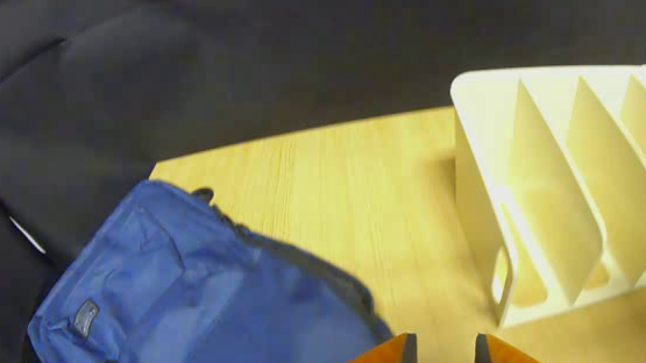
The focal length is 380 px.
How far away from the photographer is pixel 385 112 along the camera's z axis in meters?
0.678

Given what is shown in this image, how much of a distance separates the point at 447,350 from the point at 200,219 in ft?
1.059

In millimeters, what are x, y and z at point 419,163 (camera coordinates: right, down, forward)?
(151, -33, 572)

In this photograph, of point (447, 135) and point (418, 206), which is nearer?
point (418, 206)

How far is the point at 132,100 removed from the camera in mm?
625

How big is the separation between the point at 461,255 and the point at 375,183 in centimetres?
19.2

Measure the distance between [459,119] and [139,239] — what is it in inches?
16.22

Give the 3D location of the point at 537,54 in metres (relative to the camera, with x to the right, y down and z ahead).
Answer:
(0.363, -0.268, 0.547)

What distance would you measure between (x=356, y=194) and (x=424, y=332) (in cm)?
25.7

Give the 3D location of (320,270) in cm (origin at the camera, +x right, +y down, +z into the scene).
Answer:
(-0.6, 11.1, 40.6)

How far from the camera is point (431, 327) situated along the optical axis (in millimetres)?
362

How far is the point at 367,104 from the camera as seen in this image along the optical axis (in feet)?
2.170

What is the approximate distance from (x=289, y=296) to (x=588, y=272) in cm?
29.0

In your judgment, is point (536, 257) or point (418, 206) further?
point (418, 206)

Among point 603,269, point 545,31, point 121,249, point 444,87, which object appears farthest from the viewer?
point 444,87

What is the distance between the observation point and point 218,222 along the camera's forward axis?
42.3 cm

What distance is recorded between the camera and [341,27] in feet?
1.741

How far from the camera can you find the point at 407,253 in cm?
45.0

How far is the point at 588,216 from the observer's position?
261 millimetres

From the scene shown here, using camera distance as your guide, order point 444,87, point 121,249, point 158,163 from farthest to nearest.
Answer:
point 158,163, point 444,87, point 121,249

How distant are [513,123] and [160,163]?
27.40 inches

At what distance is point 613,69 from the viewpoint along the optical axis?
338mm

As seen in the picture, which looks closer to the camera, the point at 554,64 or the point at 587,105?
the point at 587,105
